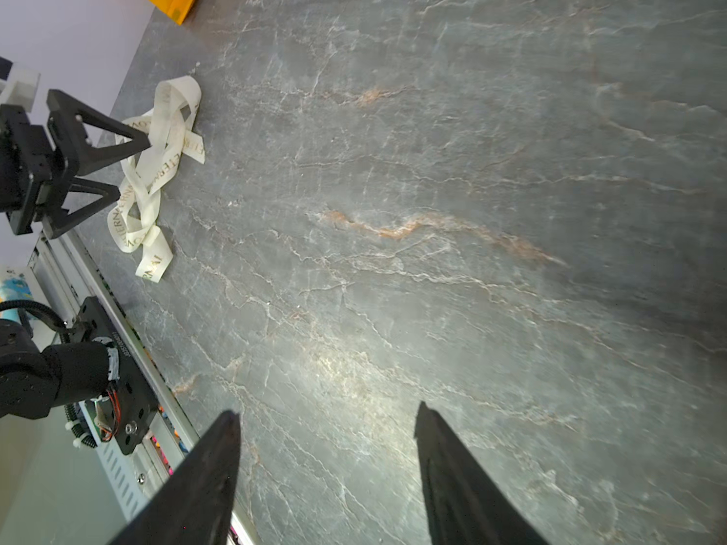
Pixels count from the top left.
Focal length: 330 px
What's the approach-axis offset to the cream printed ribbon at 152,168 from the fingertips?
Around 33.8 cm
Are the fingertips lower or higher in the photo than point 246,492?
Higher
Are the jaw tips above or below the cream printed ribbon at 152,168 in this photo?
Below
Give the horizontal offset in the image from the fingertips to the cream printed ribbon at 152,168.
Left 21.0 cm
